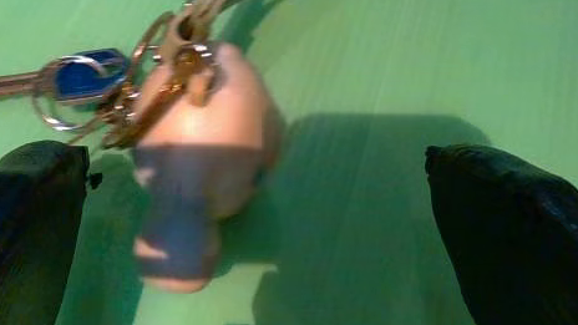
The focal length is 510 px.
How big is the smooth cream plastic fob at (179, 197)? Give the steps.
True size ≈ 4.9 cm
Edges: (139, 271), (252, 67)
Size in pixels = √((252 − 139)² + (271 − 67)²) = 233 px
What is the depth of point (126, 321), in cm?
10.0
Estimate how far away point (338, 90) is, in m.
0.123
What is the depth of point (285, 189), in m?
0.112
